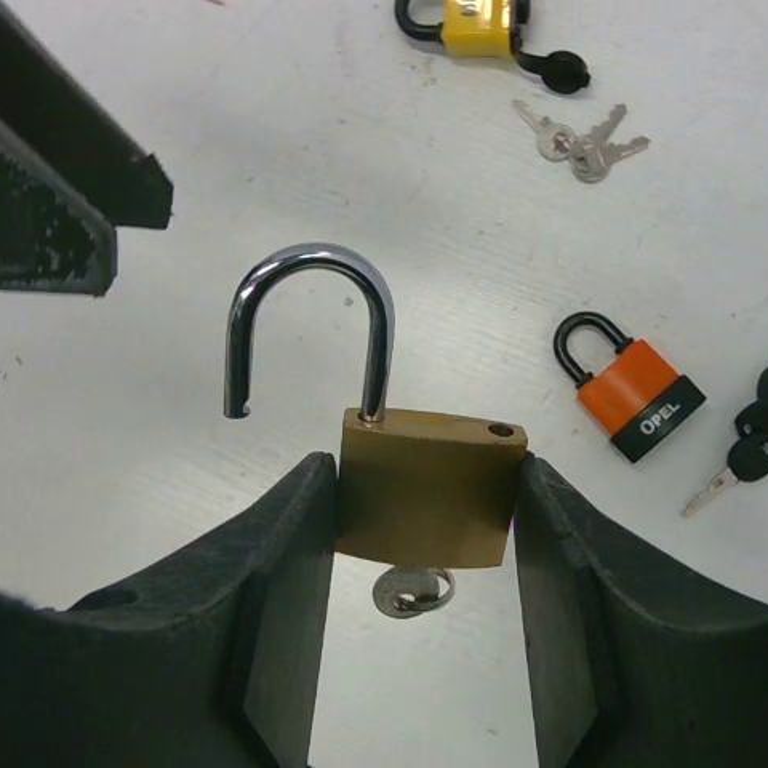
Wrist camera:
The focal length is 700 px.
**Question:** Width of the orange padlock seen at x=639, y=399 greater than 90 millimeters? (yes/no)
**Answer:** No

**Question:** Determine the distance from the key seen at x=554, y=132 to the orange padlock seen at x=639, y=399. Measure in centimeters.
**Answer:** 14.2 centimeters

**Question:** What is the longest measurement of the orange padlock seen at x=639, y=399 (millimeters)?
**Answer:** 72 millimeters

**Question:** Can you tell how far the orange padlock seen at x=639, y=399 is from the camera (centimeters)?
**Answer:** 31.8 centimeters

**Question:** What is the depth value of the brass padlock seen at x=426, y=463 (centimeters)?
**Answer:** 13.2 centimeters

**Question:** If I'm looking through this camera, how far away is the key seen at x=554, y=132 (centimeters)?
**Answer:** 35.0 centimeters

